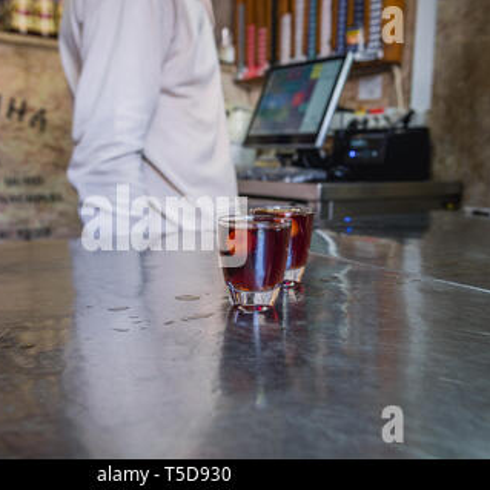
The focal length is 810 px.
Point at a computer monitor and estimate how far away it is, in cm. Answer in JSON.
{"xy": [298, 103], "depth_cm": 230.9}
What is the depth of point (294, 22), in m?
2.568
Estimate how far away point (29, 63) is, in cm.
242.4
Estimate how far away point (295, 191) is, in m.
2.103
